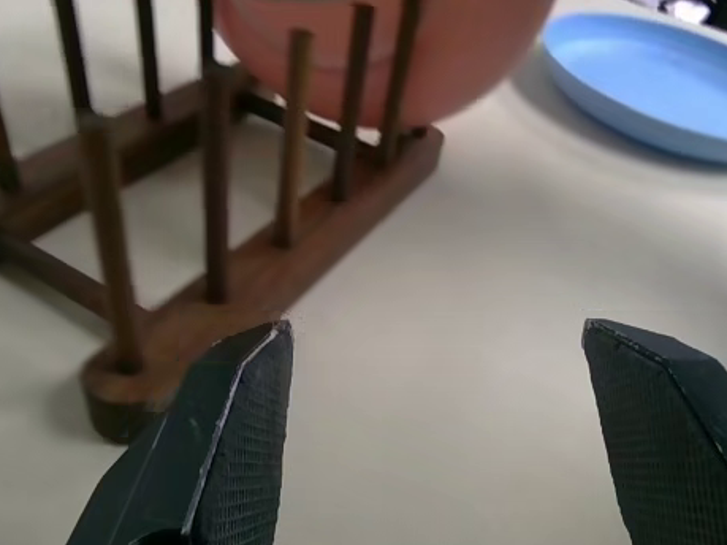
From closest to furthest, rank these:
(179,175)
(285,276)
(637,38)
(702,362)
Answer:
(702,362) < (285,276) < (179,175) < (637,38)

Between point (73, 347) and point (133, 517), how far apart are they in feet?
0.54

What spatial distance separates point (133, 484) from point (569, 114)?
391 millimetres

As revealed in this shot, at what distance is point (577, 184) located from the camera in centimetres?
33.7

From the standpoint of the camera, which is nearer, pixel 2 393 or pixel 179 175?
pixel 2 393

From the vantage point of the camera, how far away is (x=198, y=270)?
0.793ft

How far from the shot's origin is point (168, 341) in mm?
191

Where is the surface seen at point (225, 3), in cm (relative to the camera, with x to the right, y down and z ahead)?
(-6.3, -12.3, 28.9)

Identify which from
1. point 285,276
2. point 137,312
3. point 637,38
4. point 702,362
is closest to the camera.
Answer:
point 702,362

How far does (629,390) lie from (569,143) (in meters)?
0.31

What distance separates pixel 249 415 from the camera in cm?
7.8

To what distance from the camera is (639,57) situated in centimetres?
49.2

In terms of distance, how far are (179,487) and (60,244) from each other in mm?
203

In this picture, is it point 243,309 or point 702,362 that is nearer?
point 702,362

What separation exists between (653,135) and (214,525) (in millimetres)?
375

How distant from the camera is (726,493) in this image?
6.2cm

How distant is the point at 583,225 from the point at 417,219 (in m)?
0.09

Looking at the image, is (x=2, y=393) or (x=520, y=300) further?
(x=520, y=300)

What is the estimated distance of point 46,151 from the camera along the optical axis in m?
0.26

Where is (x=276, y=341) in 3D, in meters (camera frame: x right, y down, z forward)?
(-0.013, 0.010, 0.094)

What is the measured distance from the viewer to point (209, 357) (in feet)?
0.27

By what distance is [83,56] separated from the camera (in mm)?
242

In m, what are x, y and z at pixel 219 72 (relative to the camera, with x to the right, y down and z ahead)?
(-0.036, -0.050, 0.157)
